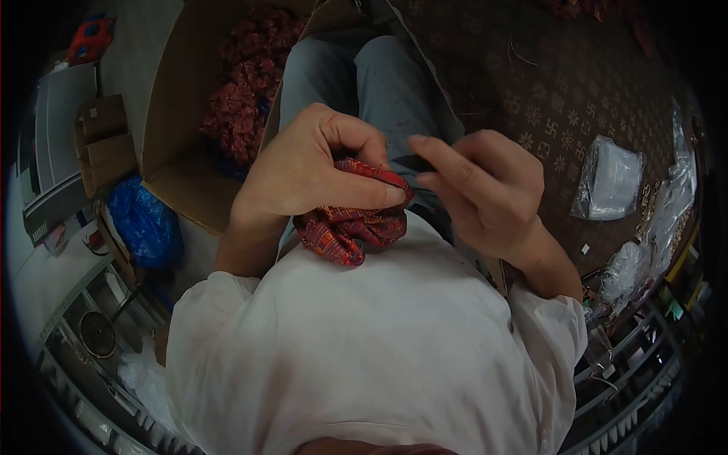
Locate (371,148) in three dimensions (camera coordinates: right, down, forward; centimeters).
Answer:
(0.5, -4.9, 13.7)

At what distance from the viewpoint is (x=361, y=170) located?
0.455 feet

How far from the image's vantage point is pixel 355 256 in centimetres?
16.5

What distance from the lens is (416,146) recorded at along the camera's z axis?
13.2cm

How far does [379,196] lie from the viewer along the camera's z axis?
0.14 m

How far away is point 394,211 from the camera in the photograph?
0.17 metres

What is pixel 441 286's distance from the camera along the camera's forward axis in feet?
0.57

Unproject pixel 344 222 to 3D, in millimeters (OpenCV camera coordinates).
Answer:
(-13, -4, 164)

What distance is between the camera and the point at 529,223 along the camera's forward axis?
4.54 inches

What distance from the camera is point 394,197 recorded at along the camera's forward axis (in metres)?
0.14

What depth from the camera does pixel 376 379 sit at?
5.25 inches
